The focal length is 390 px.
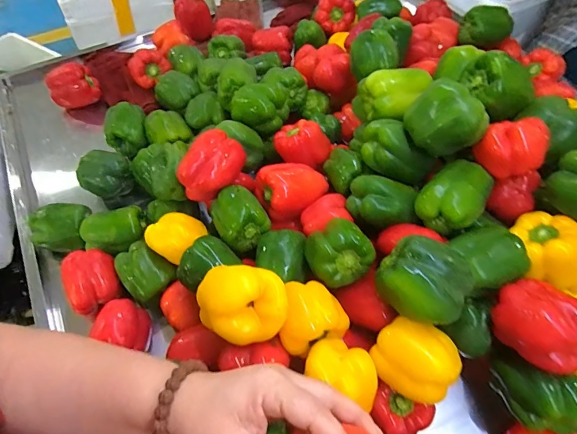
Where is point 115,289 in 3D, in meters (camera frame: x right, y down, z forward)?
(-0.252, 0.106, 0.565)

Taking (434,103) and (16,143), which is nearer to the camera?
(434,103)

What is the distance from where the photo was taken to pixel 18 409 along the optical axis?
0.296 meters

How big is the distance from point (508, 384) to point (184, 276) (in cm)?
38.7

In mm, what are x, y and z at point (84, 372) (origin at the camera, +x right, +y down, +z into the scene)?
(-158, 120, 300)

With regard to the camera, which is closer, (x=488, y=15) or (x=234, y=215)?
(x=234, y=215)

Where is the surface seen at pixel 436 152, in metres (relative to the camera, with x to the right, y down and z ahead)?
(0.180, -0.078, 0.473)

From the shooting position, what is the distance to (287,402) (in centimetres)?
25.1

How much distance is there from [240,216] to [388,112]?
245 mm

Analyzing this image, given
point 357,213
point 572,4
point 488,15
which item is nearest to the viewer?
point 357,213

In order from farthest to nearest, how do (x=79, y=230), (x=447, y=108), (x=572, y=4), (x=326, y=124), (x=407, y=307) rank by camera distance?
(x=572, y=4) > (x=326, y=124) > (x=79, y=230) > (x=447, y=108) > (x=407, y=307)

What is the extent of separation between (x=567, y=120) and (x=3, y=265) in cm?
105.9

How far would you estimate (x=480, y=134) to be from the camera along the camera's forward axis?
1.481 ft

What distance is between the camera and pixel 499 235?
448 mm

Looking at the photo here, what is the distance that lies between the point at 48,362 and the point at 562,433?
505 mm

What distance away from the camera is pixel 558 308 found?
38.2 centimetres

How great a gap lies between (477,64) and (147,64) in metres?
0.617

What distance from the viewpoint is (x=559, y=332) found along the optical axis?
0.376m

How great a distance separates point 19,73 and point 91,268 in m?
0.651

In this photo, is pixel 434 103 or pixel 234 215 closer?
pixel 434 103

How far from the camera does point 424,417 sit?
1.464ft

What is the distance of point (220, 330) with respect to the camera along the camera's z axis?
1.316ft

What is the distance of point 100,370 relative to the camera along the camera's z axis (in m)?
0.301
